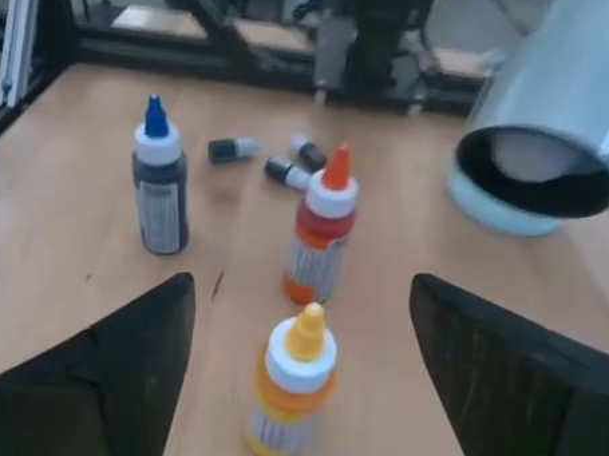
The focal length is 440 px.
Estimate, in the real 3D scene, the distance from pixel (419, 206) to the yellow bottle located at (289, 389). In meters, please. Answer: around 0.258 meters
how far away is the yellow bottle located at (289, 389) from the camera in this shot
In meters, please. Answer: around 0.171 meters
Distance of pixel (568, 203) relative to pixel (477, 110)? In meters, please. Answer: around 0.096 meters
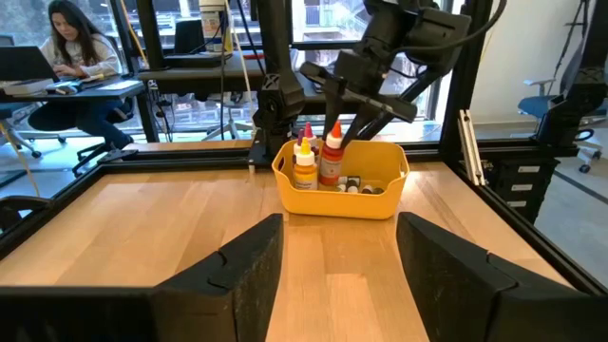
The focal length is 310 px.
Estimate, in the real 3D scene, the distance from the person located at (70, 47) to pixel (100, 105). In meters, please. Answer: around 0.680 meters
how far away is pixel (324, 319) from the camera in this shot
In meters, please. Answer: around 0.321 meters
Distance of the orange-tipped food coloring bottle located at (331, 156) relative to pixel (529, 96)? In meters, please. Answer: around 3.403 meters
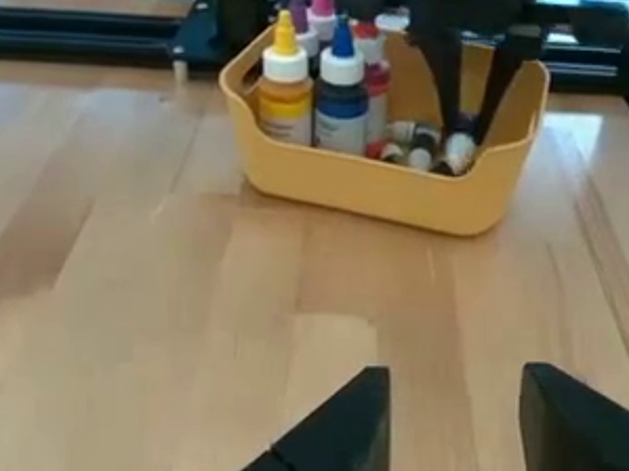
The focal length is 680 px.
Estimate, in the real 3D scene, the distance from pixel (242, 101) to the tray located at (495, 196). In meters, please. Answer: around 0.169 meters
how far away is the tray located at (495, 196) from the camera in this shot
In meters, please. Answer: around 0.421 meters
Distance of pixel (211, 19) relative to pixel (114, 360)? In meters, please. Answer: around 0.387 meters
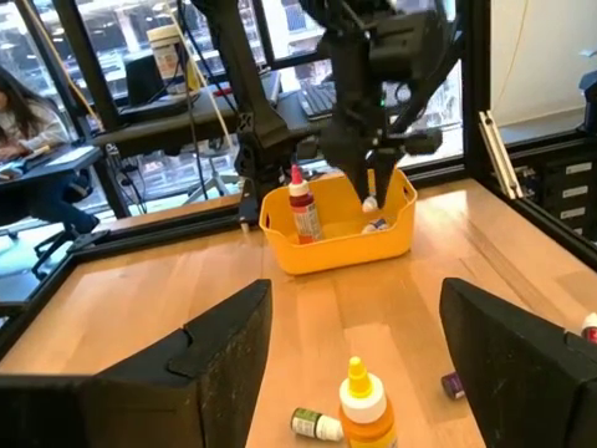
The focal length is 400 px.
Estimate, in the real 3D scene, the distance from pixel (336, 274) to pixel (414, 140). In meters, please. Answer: around 0.193 meters
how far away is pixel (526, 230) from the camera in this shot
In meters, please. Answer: around 0.524 meters
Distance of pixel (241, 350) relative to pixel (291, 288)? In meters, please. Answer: around 0.443 meters
